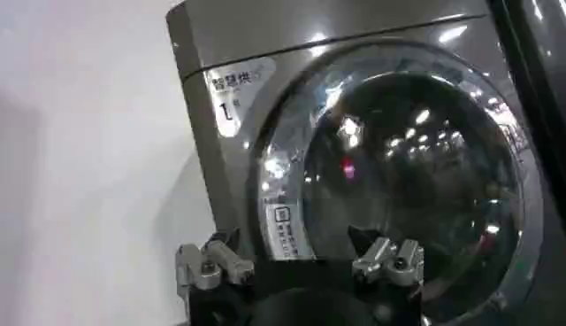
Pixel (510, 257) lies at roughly 0.559 m from the camera.
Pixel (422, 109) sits 0.591 m from the camera.
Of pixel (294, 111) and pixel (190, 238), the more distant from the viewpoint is pixel (190, 238).
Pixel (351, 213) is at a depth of 0.569 m.
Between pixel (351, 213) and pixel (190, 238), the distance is 0.910 m.
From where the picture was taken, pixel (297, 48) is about 0.537 m away.
